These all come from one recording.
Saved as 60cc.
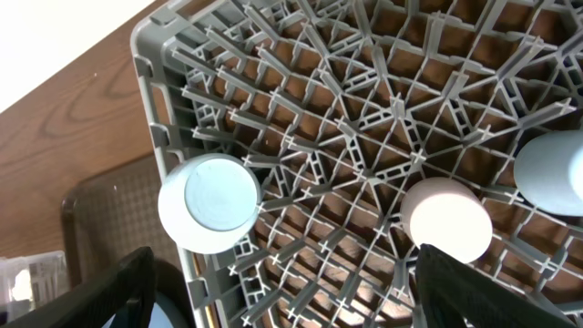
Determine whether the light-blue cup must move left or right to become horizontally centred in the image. Left.
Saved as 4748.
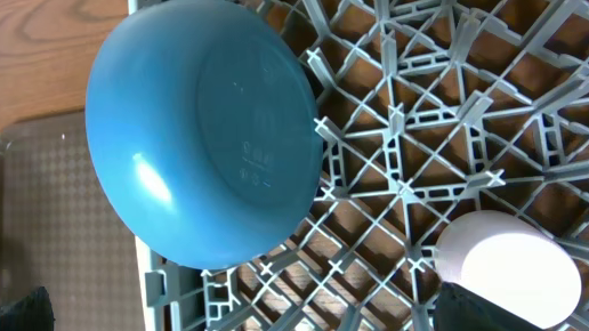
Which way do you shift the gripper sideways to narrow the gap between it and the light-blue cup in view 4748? Left.
